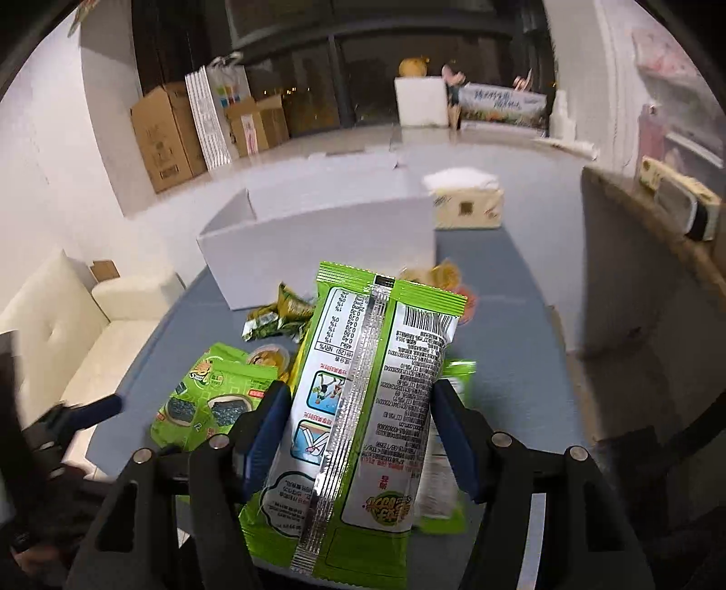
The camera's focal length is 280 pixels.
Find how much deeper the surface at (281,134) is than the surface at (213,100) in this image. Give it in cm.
24.4 centimeters
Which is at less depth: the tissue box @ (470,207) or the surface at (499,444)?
the surface at (499,444)
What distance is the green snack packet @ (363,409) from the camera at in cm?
10.8 centimeters
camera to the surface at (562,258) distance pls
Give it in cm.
59.7 centimeters
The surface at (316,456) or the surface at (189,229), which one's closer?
the surface at (316,456)
